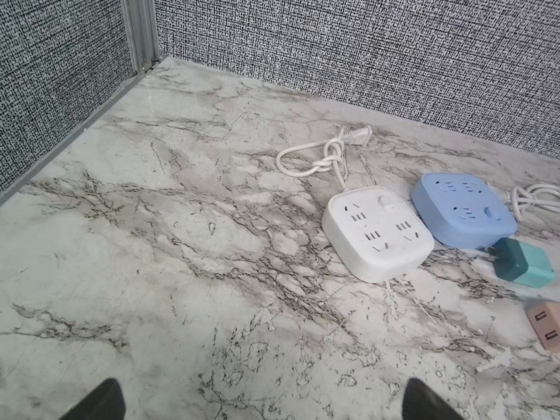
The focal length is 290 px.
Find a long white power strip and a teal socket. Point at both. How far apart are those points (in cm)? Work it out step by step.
Long white power strip: pixel (379, 236), depth ≈ 30.1 cm
Teal socket: pixel (522, 262), depth ≈ 31.2 cm
Gap in the image plane ≈ 15.9 cm
Depth gap = 31.2 - 30.1 = 1.1 cm
Straight-line distance = √(gap in the image plane² + depth gap²) = √(15.9² + 1.1²) = 15.9 cm
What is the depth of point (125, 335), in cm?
24.0
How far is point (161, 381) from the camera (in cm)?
22.3
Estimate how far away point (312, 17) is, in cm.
49.6
